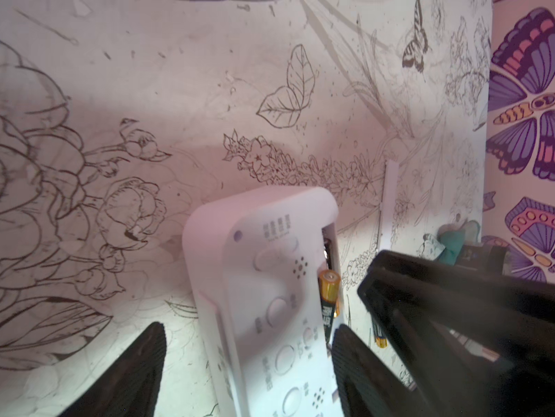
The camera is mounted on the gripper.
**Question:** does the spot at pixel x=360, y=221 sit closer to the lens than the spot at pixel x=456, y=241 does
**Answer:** Yes

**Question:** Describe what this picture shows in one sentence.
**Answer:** A white device with round markings and an open compartment holding a battery sits on a surface printed with flowers and leaves, with dark gripper parts in the foreground and butterfly artwork at the right.

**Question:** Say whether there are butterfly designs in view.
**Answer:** Yes, there are butterfly designs in view.

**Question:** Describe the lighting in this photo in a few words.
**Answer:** Dim, with a pinkish-purple tint.

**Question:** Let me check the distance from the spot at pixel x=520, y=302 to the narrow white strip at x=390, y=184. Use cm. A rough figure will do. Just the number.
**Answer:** 18

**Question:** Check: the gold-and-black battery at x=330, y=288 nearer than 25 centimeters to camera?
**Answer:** Yes

